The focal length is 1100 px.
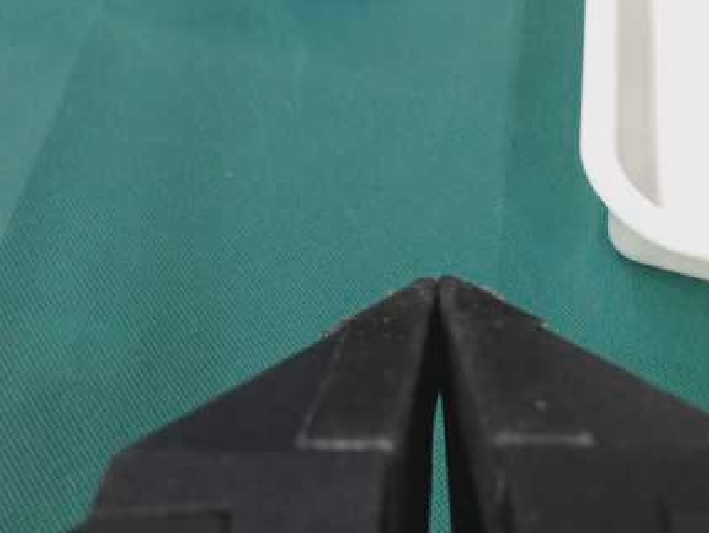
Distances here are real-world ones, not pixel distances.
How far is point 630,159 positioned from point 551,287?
63mm

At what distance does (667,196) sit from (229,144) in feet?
0.464

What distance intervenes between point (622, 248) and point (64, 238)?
158mm

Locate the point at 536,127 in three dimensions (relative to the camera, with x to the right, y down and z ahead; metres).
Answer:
(0.060, -0.046, 0.358)

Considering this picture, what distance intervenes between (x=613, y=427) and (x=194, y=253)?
22.1 cm

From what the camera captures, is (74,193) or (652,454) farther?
(74,193)

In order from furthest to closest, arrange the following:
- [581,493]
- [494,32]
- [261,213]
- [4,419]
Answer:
[494,32]
[261,213]
[4,419]
[581,493]

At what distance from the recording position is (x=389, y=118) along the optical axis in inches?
13.67

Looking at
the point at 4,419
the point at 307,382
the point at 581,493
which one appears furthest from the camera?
the point at 4,419

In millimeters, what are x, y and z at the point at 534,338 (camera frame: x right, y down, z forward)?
(20, 8, 118)

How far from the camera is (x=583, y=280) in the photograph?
32.4 centimetres

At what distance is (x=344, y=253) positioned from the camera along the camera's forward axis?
0.311 metres

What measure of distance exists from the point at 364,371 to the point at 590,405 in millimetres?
24

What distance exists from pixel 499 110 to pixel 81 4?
0.449ft

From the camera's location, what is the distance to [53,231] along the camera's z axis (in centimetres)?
29.6

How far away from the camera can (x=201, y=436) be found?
0.302ft

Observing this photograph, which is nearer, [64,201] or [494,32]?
[64,201]

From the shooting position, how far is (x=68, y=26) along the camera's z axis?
342 mm

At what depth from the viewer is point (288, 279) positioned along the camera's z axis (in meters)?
0.302

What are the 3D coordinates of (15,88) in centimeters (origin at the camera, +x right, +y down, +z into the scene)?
(-9.8, -5.1, 32.3)

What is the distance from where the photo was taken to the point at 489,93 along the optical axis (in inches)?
14.32

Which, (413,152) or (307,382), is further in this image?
(413,152)

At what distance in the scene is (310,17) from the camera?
0.367 meters
